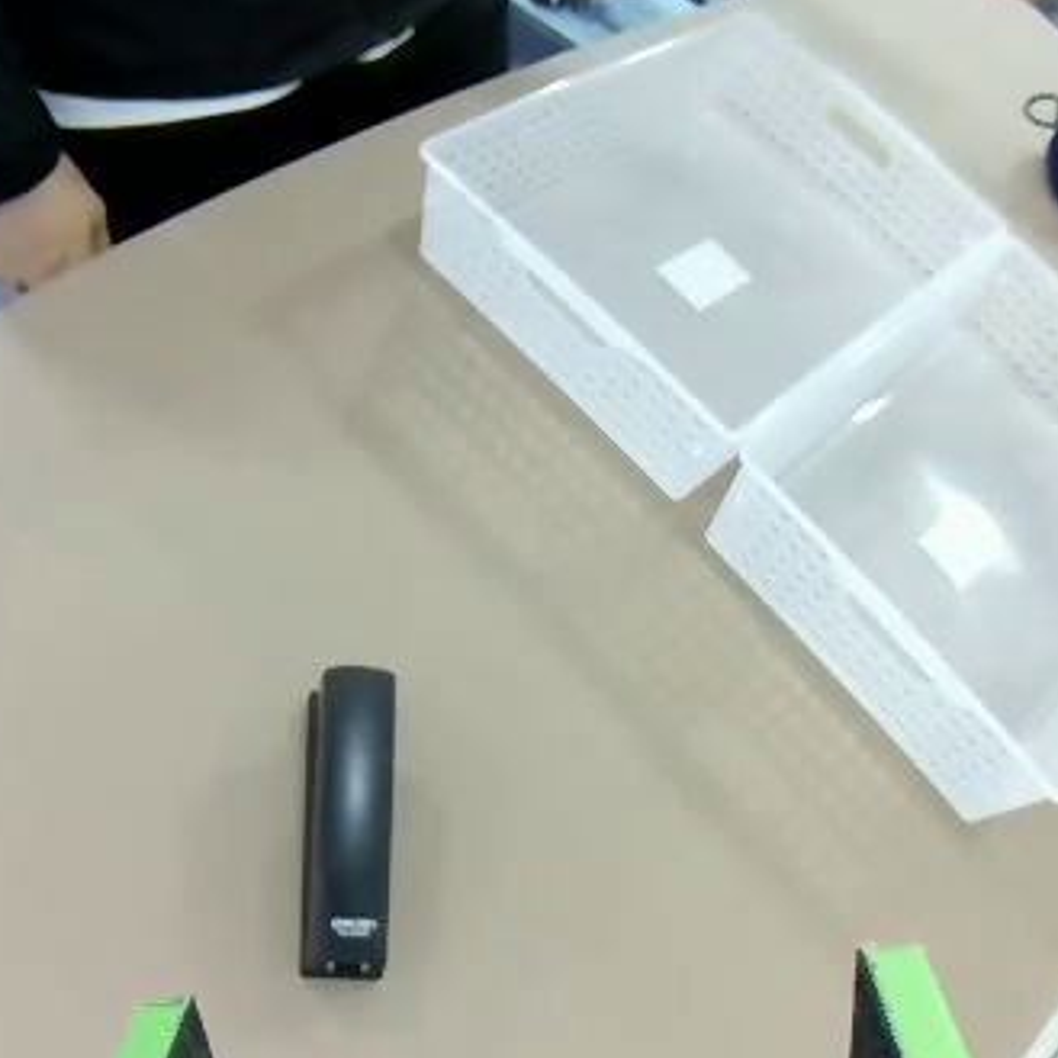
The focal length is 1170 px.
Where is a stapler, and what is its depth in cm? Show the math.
Position in the image: (348, 821)
Opposite edges: (344, 979), (352, 667)
Span in pixels = sqrt((352 - 344)**2 + (979 - 667)**2) = 312 px
Physical span ~ 11.7 cm
Depth = focal length * physical span / span in pixels = 1170 * 11.7 / 312 = 43.9 cm
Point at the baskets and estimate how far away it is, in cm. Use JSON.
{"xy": [837, 384], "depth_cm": 53.7}
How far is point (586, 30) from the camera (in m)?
1.422
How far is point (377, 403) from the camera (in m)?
0.556
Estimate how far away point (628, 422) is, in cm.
55.1
